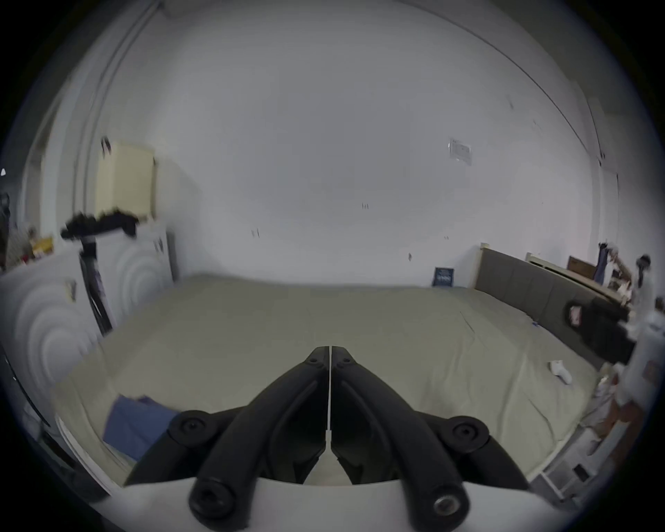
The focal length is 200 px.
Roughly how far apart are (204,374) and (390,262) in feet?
3.703

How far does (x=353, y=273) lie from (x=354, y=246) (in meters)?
0.168

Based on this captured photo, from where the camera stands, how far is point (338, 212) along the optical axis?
1.111 m

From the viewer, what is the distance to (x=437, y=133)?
3.273ft

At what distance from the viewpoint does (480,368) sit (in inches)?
18.61

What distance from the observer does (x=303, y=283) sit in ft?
3.949

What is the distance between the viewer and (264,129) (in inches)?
36.61

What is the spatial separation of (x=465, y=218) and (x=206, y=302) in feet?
5.441

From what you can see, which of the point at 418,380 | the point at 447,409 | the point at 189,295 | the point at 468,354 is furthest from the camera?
the point at 189,295

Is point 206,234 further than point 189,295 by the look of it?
Yes

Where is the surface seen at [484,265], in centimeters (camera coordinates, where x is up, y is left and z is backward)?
(0.8, -108.1, -114.1)

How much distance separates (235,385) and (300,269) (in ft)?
2.746

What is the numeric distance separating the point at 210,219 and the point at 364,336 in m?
1.104

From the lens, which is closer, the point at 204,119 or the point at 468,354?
the point at 468,354

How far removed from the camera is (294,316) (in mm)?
754

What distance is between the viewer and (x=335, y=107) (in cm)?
92.2

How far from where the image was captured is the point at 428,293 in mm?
1087

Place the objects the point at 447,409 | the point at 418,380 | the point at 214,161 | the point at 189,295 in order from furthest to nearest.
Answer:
1. the point at 214,161
2. the point at 189,295
3. the point at 418,380
4. the point at 447,409

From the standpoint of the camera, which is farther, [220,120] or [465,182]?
[465,182]

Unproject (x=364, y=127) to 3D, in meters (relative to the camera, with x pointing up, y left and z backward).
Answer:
(0.835, -0.188, -0.974)

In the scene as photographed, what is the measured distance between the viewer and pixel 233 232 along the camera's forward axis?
3.574 feet

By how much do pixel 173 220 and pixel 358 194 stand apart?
4.062ft

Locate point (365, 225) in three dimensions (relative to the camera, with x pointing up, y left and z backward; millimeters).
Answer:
(244, -194, -1144)
